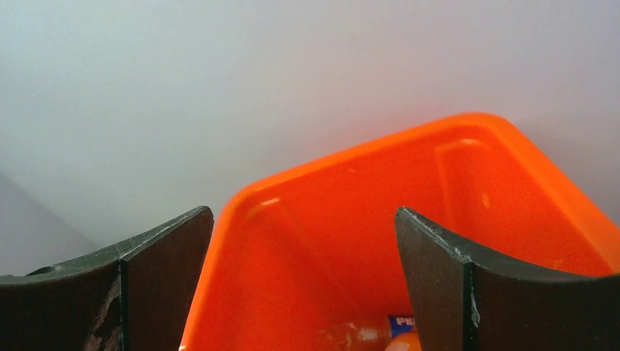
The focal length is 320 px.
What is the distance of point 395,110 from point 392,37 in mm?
84

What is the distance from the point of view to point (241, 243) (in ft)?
1.094

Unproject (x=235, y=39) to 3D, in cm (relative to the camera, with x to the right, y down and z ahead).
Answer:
(-9.3, -15.5, 36.6)

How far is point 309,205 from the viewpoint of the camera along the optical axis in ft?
1.198

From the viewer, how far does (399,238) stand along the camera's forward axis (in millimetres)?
142

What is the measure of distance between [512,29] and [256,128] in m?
0.311

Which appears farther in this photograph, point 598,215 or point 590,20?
point 590,20

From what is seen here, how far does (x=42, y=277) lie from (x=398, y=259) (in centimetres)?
39.2

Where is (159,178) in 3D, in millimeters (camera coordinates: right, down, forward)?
(-274, 7, 552)

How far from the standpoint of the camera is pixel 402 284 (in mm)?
437

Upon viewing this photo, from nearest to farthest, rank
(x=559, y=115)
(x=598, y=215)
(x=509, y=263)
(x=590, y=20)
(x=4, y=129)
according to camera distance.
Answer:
1. (x=509, y=263)
2. (x=598, y=215)
3. (x=590, y=20)
4. (x=559, y=115)
5. (x=4, y=129)

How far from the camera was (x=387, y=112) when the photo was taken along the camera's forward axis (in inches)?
14.99

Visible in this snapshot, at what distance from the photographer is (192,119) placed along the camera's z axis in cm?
45.3

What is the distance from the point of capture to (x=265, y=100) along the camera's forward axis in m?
0.408

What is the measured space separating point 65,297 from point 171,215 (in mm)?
603

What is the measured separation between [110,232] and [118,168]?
0.781ft

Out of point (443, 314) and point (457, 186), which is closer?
point (443, 314)

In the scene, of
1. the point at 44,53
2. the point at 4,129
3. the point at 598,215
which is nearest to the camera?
the point at 598,215

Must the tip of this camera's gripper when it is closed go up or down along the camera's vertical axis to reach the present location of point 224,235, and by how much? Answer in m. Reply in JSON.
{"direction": "down", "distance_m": 0.043}

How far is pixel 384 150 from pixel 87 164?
548 millimetres

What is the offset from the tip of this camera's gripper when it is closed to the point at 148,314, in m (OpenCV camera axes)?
(-0.044, 0.023, -0.056)

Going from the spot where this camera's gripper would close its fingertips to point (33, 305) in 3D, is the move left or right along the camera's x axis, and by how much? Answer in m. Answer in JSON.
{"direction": "left", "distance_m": 0.044}

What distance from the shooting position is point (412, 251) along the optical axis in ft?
0.402

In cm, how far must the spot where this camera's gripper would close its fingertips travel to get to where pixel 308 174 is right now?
19.5

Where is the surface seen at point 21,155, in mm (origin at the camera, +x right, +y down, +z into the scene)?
(-565, -36, 602)

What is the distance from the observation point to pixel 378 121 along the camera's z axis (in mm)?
389

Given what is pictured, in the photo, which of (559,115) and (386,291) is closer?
(559,115)
